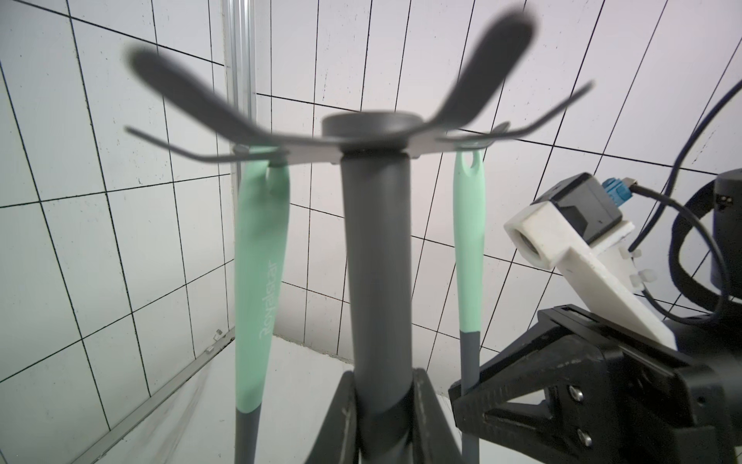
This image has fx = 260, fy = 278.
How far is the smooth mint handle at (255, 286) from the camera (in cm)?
9.5
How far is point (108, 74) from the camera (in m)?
0.288
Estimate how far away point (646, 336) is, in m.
0.129
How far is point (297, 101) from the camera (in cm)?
42.2
